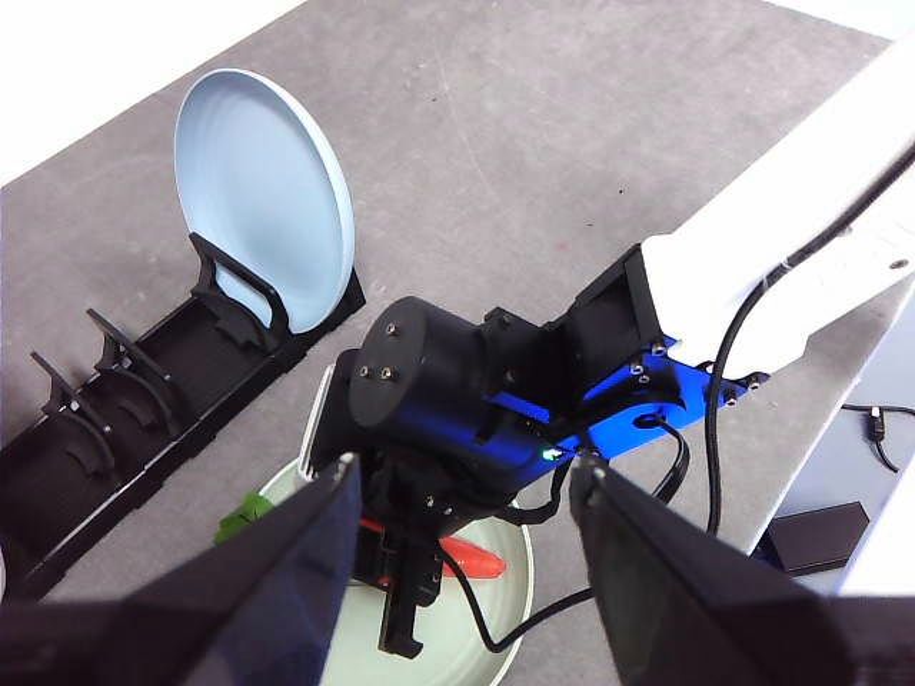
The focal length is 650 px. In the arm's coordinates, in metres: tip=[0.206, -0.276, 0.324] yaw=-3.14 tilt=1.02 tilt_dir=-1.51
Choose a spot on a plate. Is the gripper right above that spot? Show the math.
Plate: pixel (259, 175)
Spot straight below the gripper: below the picture
Gap right in the picture: about -0.178 m
Gap up in the picture: about 0.354 m
Picture right, in the arm's axes = (cos(yaw), sin(yaw)) = (cos(-3.14), sin(-3.14)) = (-1.000, -0.002)
Picture up, in the arm's axes = (-sin(yaw), cos(yaw)) = (0.002, -1.000)
Move = gap right * picture right + gap up * picture up = -0.178 * (-1.000, -0.002) + 0.354 * (0.002, -1.000) = (0.179, -0.354) m
New position = tip + move = (0.206, -0.276) + (0.179, -0.354) = (0.385, -0.630) m
Length of the move = sqrt(0.179^2 + (-0.354)^2) = 0.397 m
Lined up (within 0.02 m)? 0.397 >= 0.02, so no
